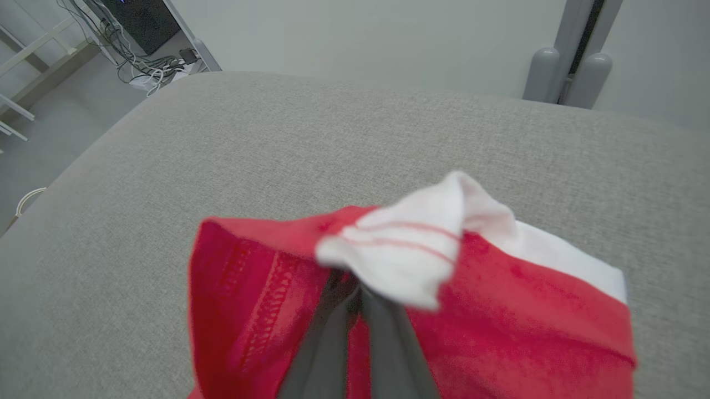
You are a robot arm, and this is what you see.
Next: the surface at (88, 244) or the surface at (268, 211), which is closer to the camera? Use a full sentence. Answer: Measured from the camera, the closer of the surface at (88, 244) and the surface at (268, 211) is the surface at (268, 211).
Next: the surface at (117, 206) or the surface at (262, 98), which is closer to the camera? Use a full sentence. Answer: Measured from the camera, the closer of the surface at (117, 206) and the surface at (262, 98) is the surface at (117, 206).
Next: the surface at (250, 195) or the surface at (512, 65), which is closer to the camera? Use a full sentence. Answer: Measured from the camera, the closer of the surface at (250, 195) and the surface at (512, 65) is the surface at (250, 195).
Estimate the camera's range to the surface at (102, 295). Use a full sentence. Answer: Seen from the camera, the surface at (102, 295) lies at a depth of 19.9 cm.
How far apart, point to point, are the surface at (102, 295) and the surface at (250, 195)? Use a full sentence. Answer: Measured in 3D, the distance from the surface at (102, 295) to the surface at (250, 195) is 13.3 cm.
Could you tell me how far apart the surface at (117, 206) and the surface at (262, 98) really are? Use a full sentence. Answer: Measured in 3D, the distance from the surface at (117, 206) to the surface at (262, 98) is 18.4 cm.
